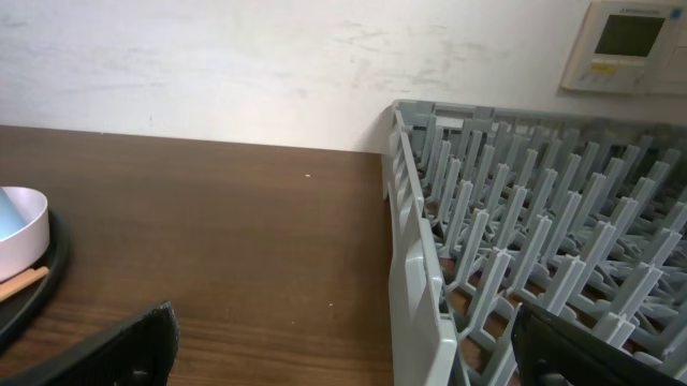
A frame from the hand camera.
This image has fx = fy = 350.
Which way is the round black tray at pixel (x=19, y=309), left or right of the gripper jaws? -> left
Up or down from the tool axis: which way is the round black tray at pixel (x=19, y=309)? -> down
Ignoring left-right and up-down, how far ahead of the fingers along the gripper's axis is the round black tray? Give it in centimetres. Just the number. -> 14.5
